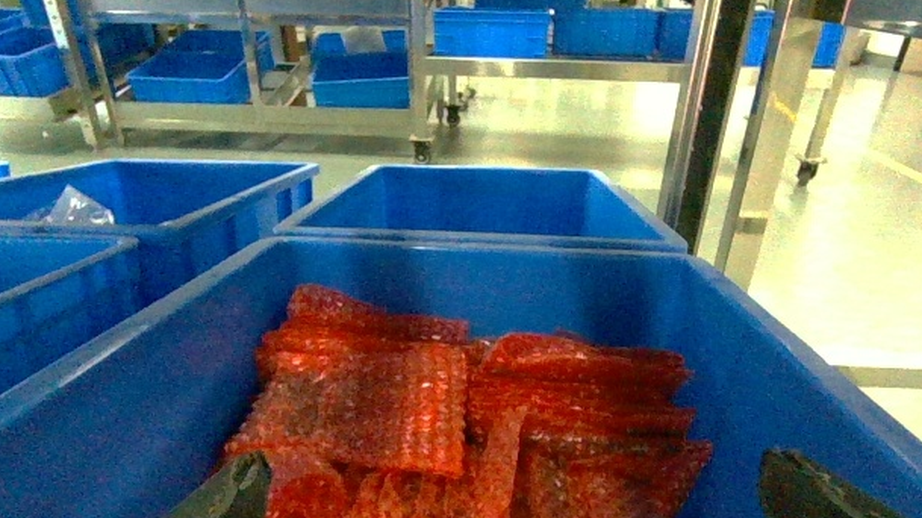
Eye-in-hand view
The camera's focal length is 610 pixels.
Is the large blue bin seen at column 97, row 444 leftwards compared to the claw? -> yes
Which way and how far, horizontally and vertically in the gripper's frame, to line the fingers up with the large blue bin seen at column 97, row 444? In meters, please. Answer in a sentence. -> The sideways and vertical offset from the gripper's axis to the large blue bin seen at column 97, row 444 is 0.170 meters left and 0.104 meters down.
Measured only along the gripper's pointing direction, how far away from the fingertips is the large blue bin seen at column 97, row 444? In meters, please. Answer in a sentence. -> Only counting the approach direction, the large blue bin seen at column 97, row 444 is forward of the fingertip plane by 0.132 meters.
